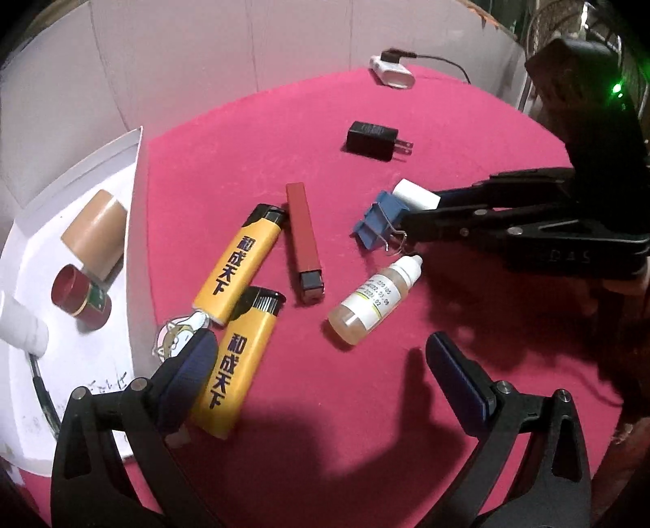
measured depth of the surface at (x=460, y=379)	8 cm.
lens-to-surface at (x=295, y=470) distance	9 cm.
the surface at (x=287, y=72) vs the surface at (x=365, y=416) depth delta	20 cm.
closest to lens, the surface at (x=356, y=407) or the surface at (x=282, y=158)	The surface at (x=356, y=407).
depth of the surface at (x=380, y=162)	20 cm.
